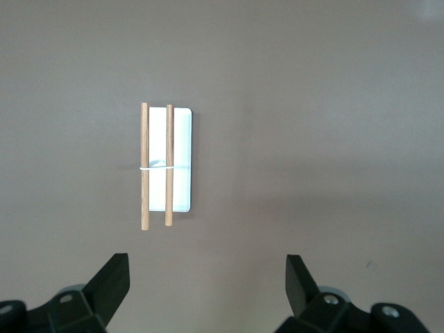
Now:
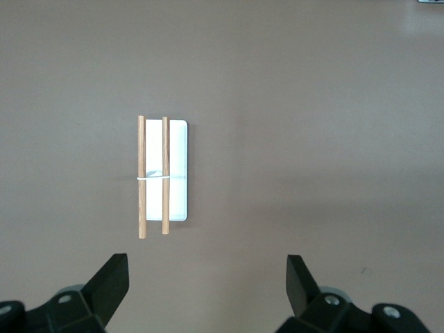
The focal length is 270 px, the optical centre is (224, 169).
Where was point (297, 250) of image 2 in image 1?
[301, 243]
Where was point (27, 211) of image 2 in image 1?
[26, 200]
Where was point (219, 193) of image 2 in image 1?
[224, 185]
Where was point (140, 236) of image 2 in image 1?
[143, 228]
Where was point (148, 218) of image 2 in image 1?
[150, 209]
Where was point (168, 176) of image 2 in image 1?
[171, 166]
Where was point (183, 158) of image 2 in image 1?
[187, 148]
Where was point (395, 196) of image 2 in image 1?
[404, 190]
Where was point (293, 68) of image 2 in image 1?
[302, 55]
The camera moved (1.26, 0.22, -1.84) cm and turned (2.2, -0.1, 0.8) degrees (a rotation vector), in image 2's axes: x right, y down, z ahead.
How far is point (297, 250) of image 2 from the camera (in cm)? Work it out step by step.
Match in image 1: (301, 243)
Lens distortion: small
Without the rotation = (301, 243) rotated by (-2.2, 0.1, -0.8) degrees = (303, 253)
Shift in x = 303 - 297 = 6 px, too small to triangulate
Depth ≈ 67.0 cm
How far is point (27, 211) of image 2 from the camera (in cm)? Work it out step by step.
Match in image 1: (26, 200)
Lens distortion: small
Without the rotation = (26, 200) rotated by (-2.2, 0.1, -0.8) degrees = (26, 213)
Shift in y = 213 - 211 = 2 px, too small to triangulate
Depth ≈ 65.7 cm
